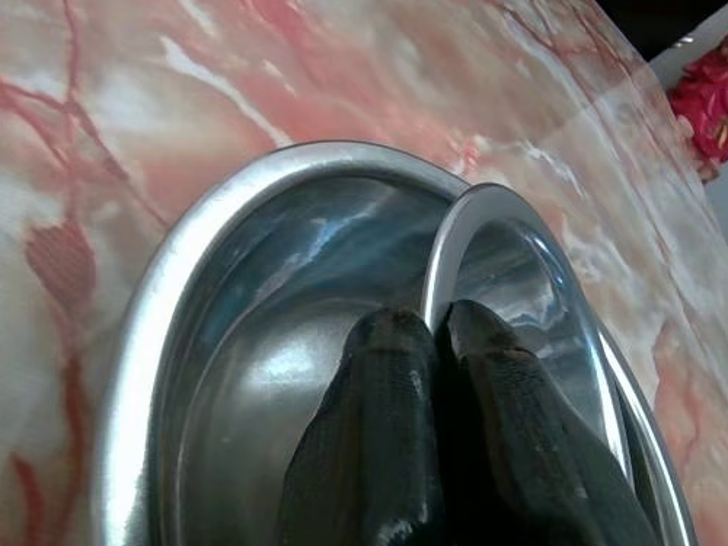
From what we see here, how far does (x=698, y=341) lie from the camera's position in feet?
1.33

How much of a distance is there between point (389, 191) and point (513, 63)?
12.03 inches

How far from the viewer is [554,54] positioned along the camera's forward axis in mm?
507

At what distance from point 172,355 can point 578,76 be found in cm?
52.2

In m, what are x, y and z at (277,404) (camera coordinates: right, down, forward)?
(-0.021, 0.033, 0.148)

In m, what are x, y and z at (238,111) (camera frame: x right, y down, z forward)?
(-0.041, -0.053, 0.197)

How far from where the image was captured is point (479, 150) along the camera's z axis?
308 mm

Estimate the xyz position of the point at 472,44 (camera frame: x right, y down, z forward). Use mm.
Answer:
(70, -146, 381)

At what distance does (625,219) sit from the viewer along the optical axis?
42.1cm

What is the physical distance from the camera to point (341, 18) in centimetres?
27.9

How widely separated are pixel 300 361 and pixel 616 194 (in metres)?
0.36

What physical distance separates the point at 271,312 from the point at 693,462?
0.854 feet

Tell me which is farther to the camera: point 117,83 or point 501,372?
point 117,83

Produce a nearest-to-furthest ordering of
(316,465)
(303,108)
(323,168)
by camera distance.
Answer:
(316,465) < (323,168) < (303,108)

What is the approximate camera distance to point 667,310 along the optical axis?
388mm

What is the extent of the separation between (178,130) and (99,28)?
0.04 m

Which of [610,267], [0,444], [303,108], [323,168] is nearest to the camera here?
[0,444]

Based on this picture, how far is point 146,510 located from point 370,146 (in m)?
0.11

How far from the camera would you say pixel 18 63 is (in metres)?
0.15

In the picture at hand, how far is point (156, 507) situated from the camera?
0.303 ft

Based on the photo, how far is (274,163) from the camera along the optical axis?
0.15 metres

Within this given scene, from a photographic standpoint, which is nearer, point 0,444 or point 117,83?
point 0,444

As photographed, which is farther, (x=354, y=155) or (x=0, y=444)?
(x=354, y=155)
